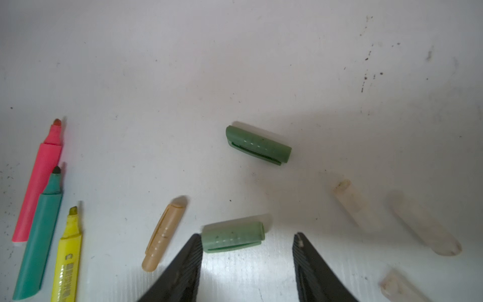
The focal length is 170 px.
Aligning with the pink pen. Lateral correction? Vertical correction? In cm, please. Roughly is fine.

left by 20, then up by 1

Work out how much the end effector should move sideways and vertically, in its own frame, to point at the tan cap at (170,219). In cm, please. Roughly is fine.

left by 6, then down by 3

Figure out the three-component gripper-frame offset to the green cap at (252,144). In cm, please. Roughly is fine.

right by 1, then up by 3, then forward by 7

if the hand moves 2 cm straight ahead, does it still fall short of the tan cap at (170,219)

Yes.

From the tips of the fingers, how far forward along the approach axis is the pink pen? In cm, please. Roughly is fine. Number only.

10

